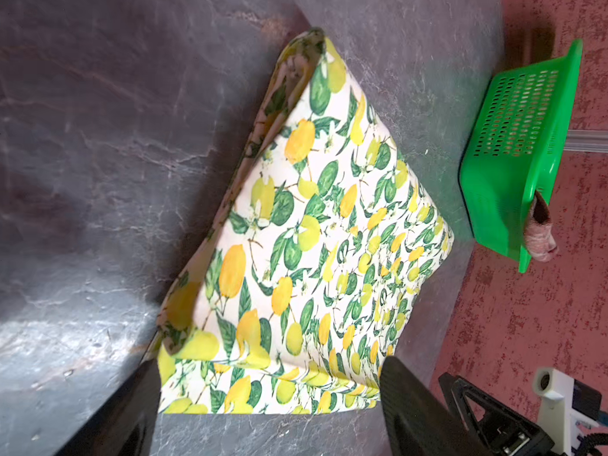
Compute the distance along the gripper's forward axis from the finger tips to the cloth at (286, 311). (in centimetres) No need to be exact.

8

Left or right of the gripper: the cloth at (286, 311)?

right

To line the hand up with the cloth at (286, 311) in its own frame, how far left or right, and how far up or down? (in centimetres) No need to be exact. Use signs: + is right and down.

(1, 5)

